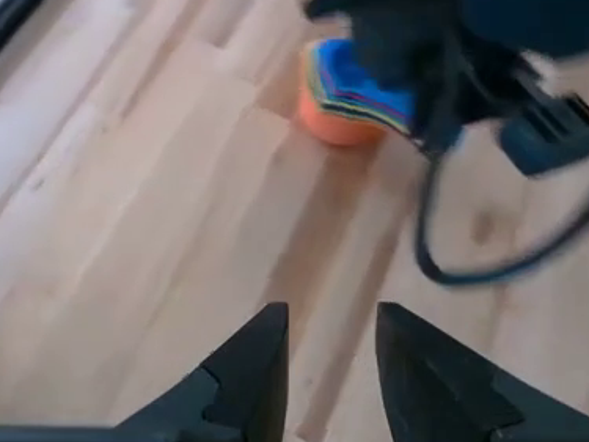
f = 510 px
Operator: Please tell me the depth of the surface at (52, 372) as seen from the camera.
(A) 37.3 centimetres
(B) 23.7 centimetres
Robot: A
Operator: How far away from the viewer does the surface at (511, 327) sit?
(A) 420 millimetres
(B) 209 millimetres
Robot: A
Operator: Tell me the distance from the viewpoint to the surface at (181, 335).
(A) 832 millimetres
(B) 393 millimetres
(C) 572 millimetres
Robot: B
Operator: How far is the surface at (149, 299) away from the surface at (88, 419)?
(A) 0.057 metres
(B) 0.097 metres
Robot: B
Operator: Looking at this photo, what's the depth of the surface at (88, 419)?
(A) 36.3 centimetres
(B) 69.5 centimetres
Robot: A
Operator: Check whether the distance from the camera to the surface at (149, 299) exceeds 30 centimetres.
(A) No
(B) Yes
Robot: B
